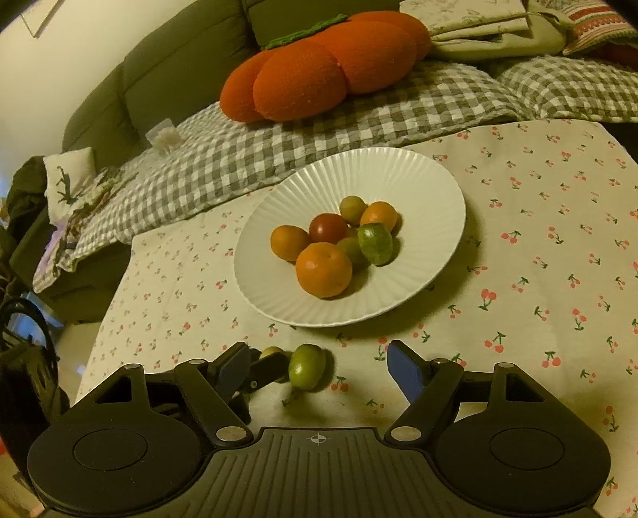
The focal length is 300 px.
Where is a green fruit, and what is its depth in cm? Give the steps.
Location: (306, 367)
Edge pixels: (301, 389), (312, 344)
Size in the image = √((312 − 301)² + (389 − 344)²) = 46 px
Physical size ≈ 3.4 cm
Distance from the camera = focal length × physical size / size in the image = 300 × 3.4 / 46 = 22.2 cm
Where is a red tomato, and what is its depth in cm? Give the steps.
Location: (326, 227)
Edge pixels: (309, 226), (347, 230)
Size in the image = √((347 − 309)² + (230 − 226)²) = 38 px
Physical size ≈ 3.4 cm
Distance from the camera = focal length × physical size / size in the image = 300 × 3.4 / 38 = 26.8 cm
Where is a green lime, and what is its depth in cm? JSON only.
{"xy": [351, 207], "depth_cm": 27.6}
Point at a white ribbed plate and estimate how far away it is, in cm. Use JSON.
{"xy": [419, 187], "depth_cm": 25.4}
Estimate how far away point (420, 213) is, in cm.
24.5
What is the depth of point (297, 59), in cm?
31.0
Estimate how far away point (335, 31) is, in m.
0.305
